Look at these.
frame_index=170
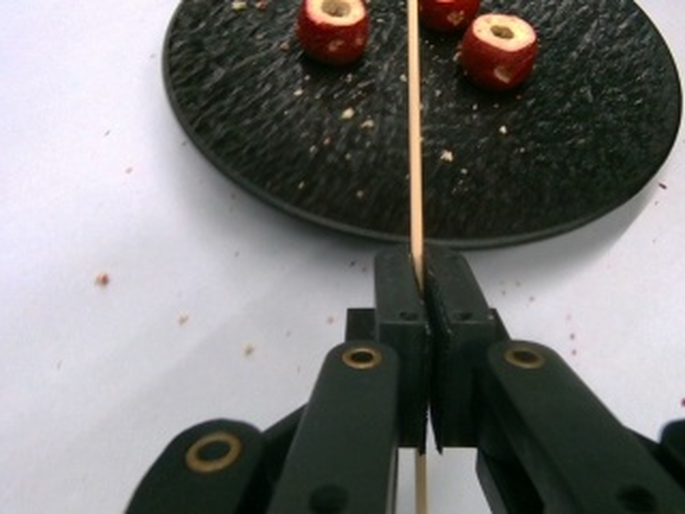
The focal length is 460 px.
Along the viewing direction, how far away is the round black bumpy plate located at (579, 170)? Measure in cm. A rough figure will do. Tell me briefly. Depth: 16 cm.
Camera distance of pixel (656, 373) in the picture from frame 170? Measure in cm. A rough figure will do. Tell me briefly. It's 14 cm away.
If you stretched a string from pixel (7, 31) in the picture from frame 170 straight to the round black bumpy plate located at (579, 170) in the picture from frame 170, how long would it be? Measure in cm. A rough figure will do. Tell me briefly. Roughly 26 cm.
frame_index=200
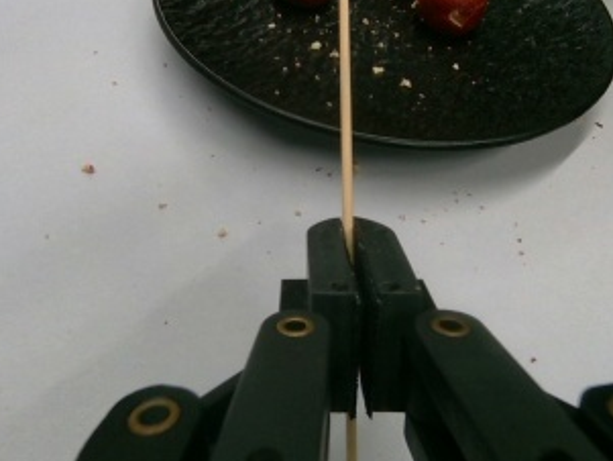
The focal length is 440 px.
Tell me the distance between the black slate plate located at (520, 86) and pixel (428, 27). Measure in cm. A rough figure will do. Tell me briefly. approx 5 cm
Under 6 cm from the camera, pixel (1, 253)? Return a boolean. False
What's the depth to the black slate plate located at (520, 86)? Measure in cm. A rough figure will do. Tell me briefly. 18 cm.
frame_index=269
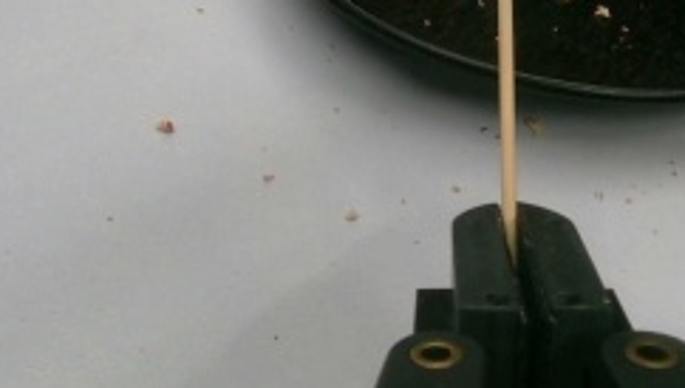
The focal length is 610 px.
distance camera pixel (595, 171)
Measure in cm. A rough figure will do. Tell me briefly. Its depth is about 15 cm.
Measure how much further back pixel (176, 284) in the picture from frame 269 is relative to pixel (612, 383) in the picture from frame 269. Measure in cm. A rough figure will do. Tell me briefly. 8 cm more distance.
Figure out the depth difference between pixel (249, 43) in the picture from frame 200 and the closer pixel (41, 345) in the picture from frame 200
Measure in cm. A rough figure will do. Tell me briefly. Roughly 6 cm.
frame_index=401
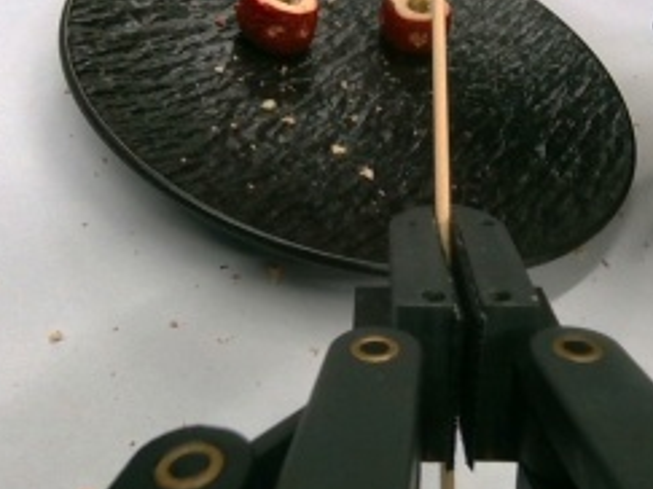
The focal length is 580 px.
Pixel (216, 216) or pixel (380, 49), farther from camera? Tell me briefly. Pixel (380, 49), I'd say.
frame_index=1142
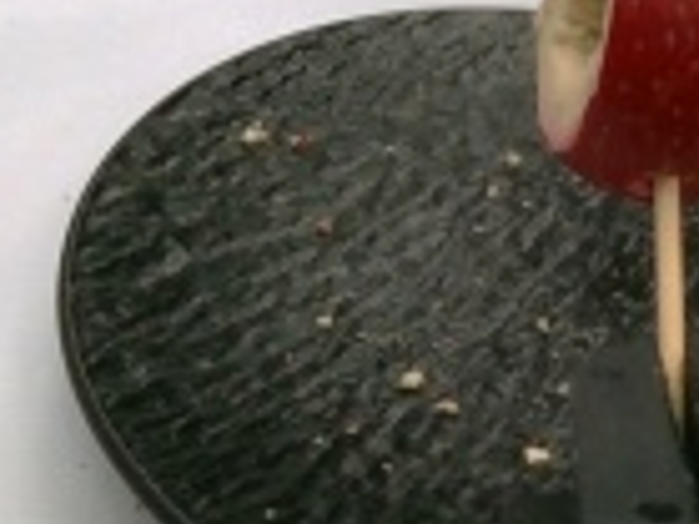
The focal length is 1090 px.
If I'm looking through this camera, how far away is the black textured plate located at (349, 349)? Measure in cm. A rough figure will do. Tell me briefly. I'd say 22 cm.
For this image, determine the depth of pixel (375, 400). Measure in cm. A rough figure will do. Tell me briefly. Maybe 21 cm.
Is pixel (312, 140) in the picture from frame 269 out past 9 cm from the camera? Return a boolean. True
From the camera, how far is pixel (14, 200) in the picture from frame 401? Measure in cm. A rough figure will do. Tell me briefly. Close to 17 cm.
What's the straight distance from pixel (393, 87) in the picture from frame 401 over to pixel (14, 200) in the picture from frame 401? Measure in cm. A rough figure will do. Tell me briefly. Around 13 cm.
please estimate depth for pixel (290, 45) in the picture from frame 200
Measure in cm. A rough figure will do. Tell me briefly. Somewhere near 19 cm.
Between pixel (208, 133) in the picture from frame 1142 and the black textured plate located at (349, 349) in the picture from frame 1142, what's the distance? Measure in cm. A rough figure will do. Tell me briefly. Around 7 cm, point to point.
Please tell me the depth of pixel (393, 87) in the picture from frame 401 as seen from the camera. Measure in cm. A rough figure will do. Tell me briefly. Close to 22 cm.
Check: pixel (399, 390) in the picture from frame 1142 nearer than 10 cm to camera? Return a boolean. False
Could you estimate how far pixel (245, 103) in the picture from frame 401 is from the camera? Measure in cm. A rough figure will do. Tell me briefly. It's roughly 20 cm from the lens.
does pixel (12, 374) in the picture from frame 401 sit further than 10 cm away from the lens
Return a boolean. True
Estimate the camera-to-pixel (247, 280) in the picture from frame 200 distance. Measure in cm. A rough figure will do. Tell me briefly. Around 14 cm.
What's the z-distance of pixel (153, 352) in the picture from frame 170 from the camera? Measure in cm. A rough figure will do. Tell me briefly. The camera is 14 cm from pixel (153, 352) in the picture from frame 170.
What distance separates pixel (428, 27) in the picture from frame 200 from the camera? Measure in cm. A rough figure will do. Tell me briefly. Pixel (428, 27) in the picture from frame 200 sits about 21 cm away.
